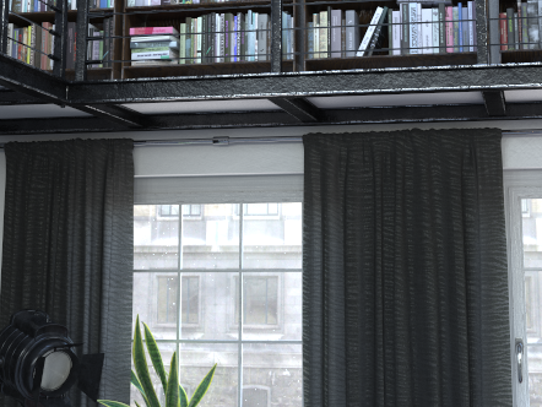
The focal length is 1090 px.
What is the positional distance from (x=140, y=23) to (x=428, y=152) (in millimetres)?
1601

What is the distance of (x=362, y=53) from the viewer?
4996 mm

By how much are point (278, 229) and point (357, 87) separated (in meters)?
1.32

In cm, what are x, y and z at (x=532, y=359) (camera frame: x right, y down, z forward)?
(122, 72, 513)

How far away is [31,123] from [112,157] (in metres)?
0.50

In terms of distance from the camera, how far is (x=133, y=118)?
17.6 ft

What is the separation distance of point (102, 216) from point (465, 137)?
1807 millimetres

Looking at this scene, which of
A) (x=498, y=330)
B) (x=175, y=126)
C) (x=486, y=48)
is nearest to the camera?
(x=486, y=48)

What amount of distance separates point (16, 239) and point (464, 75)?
248 cm

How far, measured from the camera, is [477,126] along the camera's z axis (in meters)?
5.11

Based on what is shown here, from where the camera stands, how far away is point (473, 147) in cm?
502

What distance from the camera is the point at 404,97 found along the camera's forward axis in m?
4.88

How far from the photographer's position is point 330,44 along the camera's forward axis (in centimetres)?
503

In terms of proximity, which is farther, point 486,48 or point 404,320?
point 404,320

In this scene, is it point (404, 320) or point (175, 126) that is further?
point (175, 126)

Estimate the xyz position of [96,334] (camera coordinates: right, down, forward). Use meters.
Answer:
(-0.83, 0.61, 5.34)

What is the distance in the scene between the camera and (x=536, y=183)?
515 cm

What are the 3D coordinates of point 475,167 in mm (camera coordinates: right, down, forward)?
(946, -167, 5022)

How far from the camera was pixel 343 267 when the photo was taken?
16.9 ft

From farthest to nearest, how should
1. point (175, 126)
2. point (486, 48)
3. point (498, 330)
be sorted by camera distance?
1. point (175, 126)
2. point (498, 330)
3. point (486, 48)

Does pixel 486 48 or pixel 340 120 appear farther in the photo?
pixel 340 120

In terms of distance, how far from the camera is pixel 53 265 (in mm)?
5475

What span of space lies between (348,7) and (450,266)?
4.36ft
